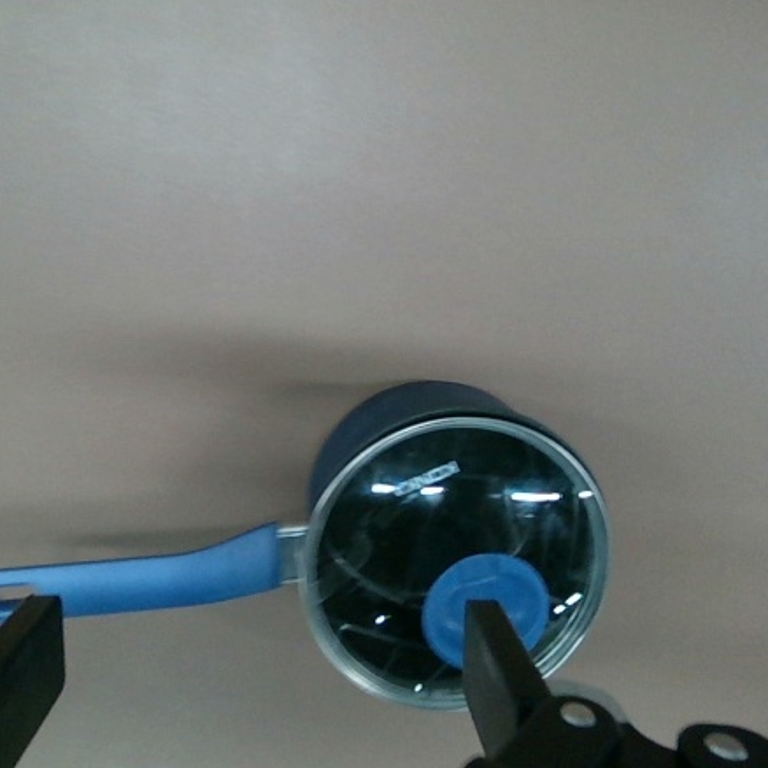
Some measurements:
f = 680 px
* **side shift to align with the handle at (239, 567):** 28 mm to the left
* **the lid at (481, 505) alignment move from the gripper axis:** 98 mm to the right and 31 mm down
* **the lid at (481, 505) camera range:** 346 mm
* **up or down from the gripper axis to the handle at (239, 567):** down
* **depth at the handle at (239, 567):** 368 mm
